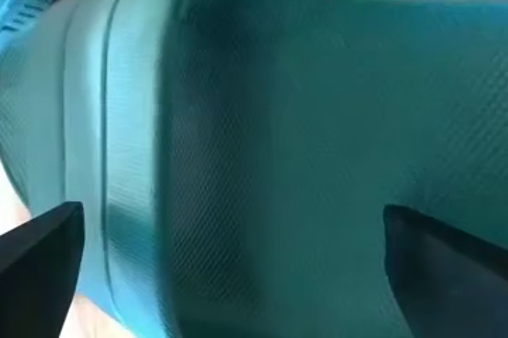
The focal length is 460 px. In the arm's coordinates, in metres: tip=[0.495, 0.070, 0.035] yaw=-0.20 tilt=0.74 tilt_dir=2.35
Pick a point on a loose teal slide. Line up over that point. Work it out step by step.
Loose teal slide: pixel (311, 158)
Going straight down, the gripper lands at: (272, 221)
Error right in the image ≈ 0.010 m
Error up in the image ≈ 0.016 m
Image right, in the arm's axes = (cos(yaw), sin(yaw)) = (cos(-0.20), sin(-0.20)) = (0.980, -0.199)
Image up, in the arm's axes = (-sin(yaw), cos(yaw)) = (0.199, 0.980)
Move = error right * image right + error up * image up = 0.010 * (0.980, -0.199) + 0.016 * (0.199, 0.980) = (0.013, 0.014) m
Goal = tip + move = (0.495, 0.070) + (0.013, 0.014) = (0.508, 0.084) m
Length of the move = sqrt(0.013^2 + 0.014^2) = 0.019 m
Lined up before moving (within 0.02 m)? 0.019 < 0.02, so yes
